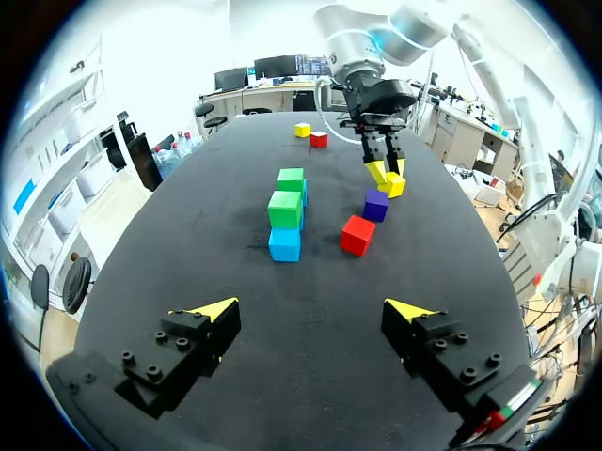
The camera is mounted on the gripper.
Input: To make 'the yellow cube seen at [302, 129] is ___ the camera than the red cube seen at [358, 230]' true, which would you put in the blank, closer to or farther from?
Output: farther from
Input: Looking from the camera, should the label 'the green cube seen at [285, 207] is on the right of the purple cube seen at [377, 202]' be rejected?
Output: yes
Input: Explaining to a person looking back at the camera: is the purple cube seen at [377, 202] on their left or right relative to the blue cube seen at [285, 240]?
Output: left
Input: If the camera focused exactly on the green cube seen at [285, 207], would the yellow cube seen at [302, 129] be blurred because it lies behind the focus or in front of the focus?
Output: behind the focus
